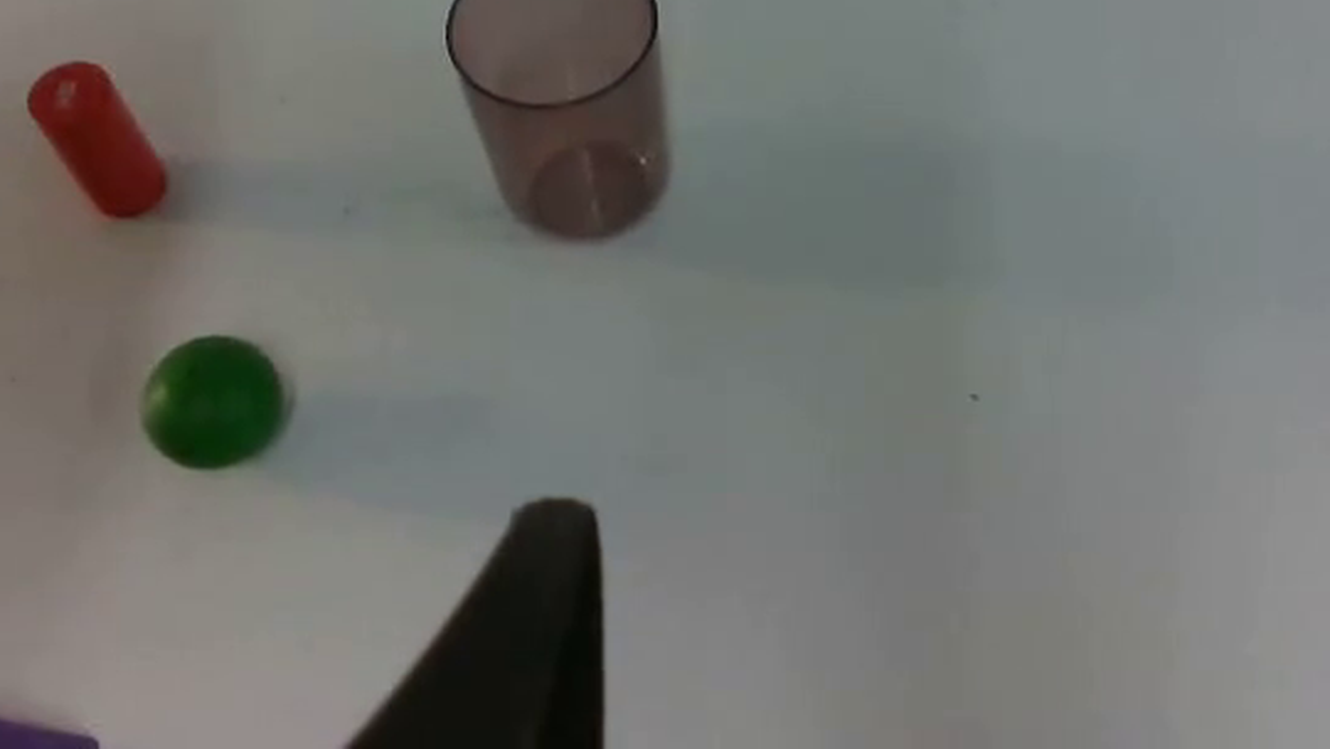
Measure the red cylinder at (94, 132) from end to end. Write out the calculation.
Real span ≈ 6.6 cm
Edge pixels: (52, 70), (147, 209)
Span in the image = sqrt((147 - 52)^2 + (209 - 70)^2) = 168 px
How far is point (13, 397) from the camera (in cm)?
53.8
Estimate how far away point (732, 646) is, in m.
0.465
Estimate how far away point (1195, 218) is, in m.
0.541
